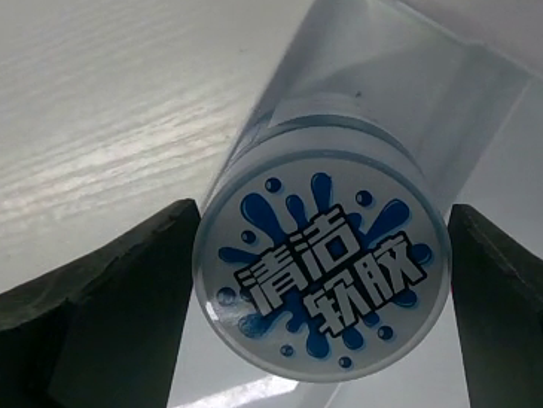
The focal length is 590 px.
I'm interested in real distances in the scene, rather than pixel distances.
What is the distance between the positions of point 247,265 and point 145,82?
126 mm

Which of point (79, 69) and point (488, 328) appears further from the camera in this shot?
point (79, 69)

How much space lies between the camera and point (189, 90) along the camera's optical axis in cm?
24.0

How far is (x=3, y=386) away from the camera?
0.072 m

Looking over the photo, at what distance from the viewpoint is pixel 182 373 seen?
0.269 m

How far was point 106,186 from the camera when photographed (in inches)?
10.02

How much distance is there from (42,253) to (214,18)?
0.409 ft

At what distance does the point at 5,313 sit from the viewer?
0.086m

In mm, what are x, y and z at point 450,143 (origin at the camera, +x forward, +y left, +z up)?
(231, -73, 24)

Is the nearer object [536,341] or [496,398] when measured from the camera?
[536,341]

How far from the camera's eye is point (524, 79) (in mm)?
219

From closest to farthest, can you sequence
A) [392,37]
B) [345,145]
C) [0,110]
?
[345,145], [392,37], [0,110]

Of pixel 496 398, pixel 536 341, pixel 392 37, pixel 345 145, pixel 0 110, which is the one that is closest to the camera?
pixel 536 341

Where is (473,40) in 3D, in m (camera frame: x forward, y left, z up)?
(0.220, -0.080, 0.065)

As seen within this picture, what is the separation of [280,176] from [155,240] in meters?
0.032

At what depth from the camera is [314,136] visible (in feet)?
0.456

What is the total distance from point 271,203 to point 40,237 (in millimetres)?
159

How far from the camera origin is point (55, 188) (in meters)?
0.257

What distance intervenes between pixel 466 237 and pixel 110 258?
7.1cm

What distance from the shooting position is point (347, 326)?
0.475 feet

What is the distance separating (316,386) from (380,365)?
0.417 feet

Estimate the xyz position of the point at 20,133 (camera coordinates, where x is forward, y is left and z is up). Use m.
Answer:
(0.253, 0.103, 0.030)

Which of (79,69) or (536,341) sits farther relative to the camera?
(79,69)
